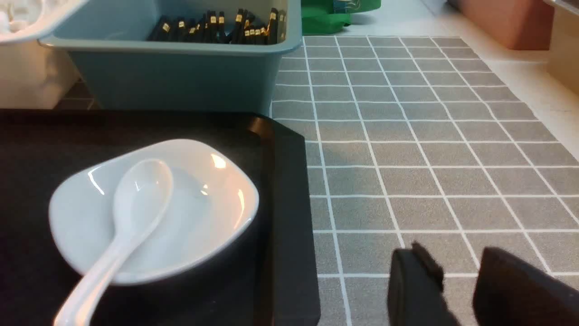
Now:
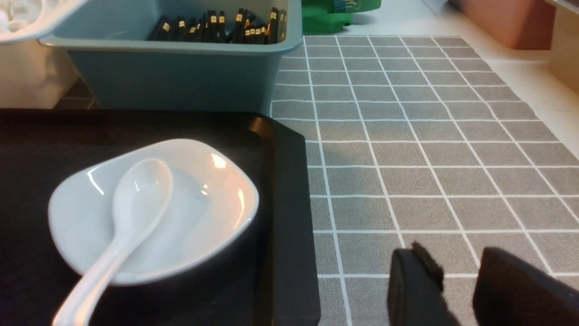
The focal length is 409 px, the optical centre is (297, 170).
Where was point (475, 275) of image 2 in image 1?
[474, 275]
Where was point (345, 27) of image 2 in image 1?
[345, 27]
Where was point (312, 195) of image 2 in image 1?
[311, 195]
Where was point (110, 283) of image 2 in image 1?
[111, 283]
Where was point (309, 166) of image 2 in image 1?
[309, 167]
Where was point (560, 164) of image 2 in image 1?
[559, 164]
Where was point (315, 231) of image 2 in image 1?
[315, 231]
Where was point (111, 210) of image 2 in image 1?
[111, 210]
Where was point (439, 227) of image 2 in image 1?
[439, 227]
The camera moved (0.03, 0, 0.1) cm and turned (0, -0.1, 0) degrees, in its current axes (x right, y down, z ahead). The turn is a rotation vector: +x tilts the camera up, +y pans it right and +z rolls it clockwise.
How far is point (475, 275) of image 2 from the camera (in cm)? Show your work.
In image 1: (474, 275)
Lens distortion: small
Without the rotation = (474, 275) rotated by (0, 0.1, 0) degrees = (475, 275)
Disparity in x = 475 - 475 = 0 px, too small to triangulate
Estimated depth ≈ 25.6 cm
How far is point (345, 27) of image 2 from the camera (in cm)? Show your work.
In image 1: (345, 27)
Lens distortion: small
Without the rotation = (345, 27) rotated by (0, 0.1, 0) degrees = (346, 27)
Disparity in x = 346 - 345 = 1 px, too small to triangulate
Estimated depth ≈ 57.7 cm
